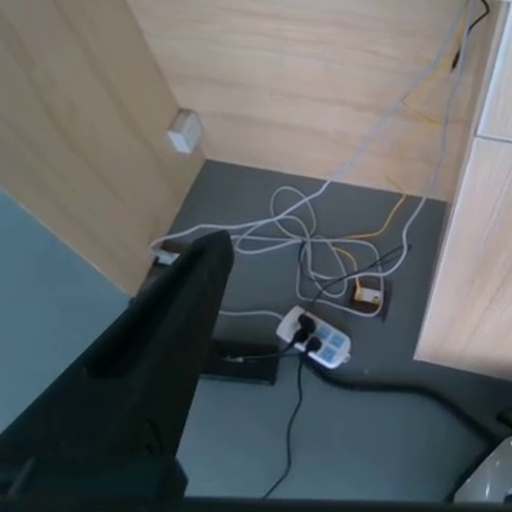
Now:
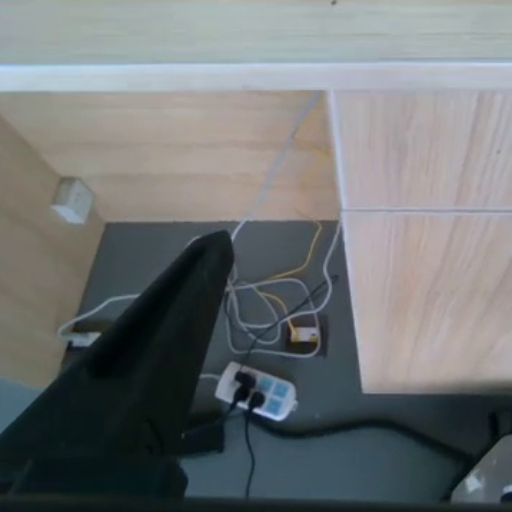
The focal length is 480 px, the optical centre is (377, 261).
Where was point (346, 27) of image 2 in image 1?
out of view
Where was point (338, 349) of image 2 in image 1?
[397, 315]
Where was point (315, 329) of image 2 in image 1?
[379, 292]
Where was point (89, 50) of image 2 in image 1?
out of view
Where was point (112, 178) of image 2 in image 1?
[223, 116]
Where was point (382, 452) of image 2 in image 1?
[422, 419]
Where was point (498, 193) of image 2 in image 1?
out of view
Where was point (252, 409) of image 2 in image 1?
[307, 352]
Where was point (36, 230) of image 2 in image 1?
[150, 150]
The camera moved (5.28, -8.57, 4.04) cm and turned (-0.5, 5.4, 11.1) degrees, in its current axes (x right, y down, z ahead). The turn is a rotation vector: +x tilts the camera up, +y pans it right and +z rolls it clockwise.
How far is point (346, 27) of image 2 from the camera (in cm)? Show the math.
Match in image 1: out of view, so can't triangulate
Depth by eye ≈ 27.7 cm
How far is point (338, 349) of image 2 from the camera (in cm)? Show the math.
Match in image 1: (397, 315)
Lens distortion: small
Without the rotation = (397, 315) rotated by (0.5, -5.4, -11.1) degrees = (362, 310)
Parallax in y = 310 − 349 = -39 px
Pixels from centre = 310 − 261 = 49 px
Depth = (focal length × move down − pixels from centre × move ahead) ÷ parallax = (480 × (-8.57) − 49 × 4.04) ÷ (-39) = (-4113.6 − 197.96) ÷ (-39) = -4311.56 ÷ (-39) = 110.6 cm
